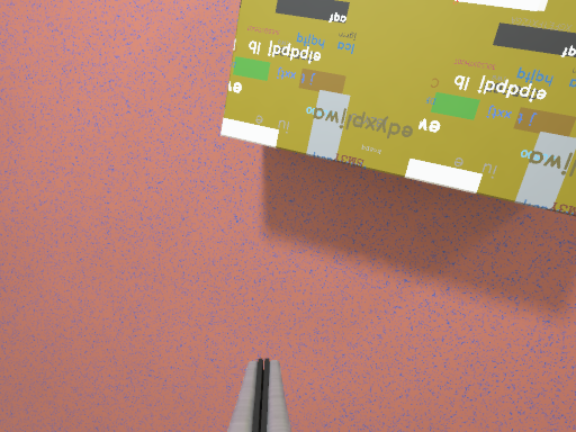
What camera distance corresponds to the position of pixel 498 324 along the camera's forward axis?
8.88 inches

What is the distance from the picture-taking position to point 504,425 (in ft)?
0.778

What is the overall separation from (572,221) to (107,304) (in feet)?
1.043

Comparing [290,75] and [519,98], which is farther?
[290,75]

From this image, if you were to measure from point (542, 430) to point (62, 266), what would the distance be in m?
0.355

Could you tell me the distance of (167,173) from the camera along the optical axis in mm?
265

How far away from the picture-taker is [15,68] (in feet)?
0.920

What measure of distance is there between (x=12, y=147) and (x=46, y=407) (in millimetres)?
232

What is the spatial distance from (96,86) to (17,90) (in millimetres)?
70

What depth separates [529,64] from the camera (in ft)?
0.472

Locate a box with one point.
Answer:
[415,90]

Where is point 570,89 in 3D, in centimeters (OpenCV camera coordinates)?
(10.5, -4.7, 14.2)

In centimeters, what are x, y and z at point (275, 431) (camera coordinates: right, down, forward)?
(-0.4, 6.4, 11.3)

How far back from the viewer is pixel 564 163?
147 mm

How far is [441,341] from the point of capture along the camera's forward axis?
9.32 inches

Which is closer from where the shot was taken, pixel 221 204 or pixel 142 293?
pixel 221 204

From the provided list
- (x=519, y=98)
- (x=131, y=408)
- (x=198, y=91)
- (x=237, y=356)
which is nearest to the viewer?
(x=519, y=98)

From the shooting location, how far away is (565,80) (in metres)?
0.142
